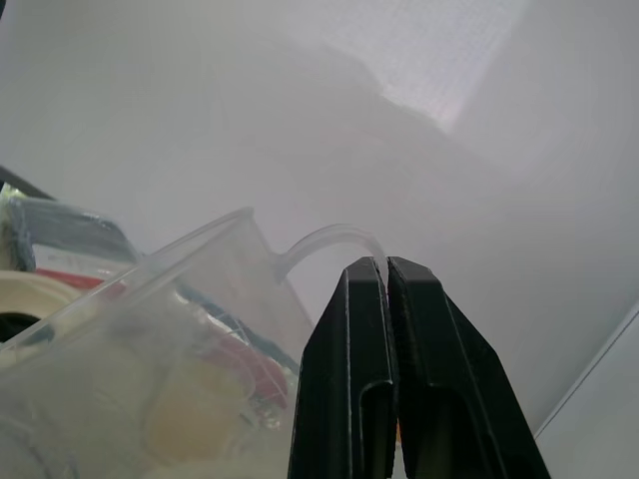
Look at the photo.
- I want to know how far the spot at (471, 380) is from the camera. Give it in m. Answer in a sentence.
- In camera coordinates, the spot at (471, 380) has a depth of 0.061 metres.
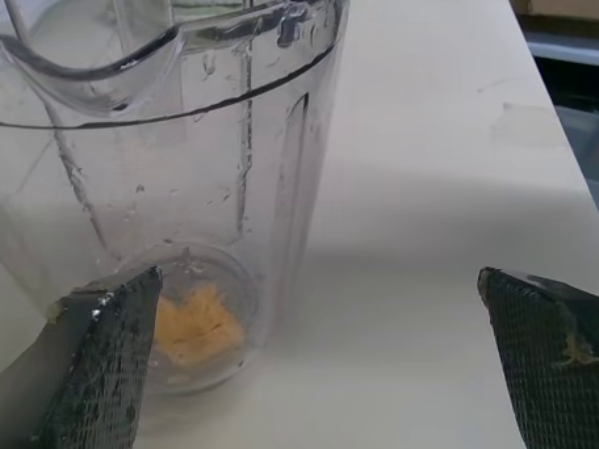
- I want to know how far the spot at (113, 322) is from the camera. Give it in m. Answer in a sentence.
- In camera coordinates, the spot at (113, 322) has a depth of 0.073 metres.
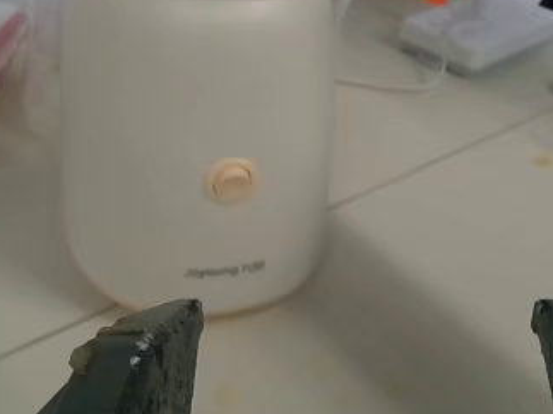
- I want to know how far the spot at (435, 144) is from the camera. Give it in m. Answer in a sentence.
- In camera coordinates, the spot at (435, 144) has a depth of 0.494 metres.
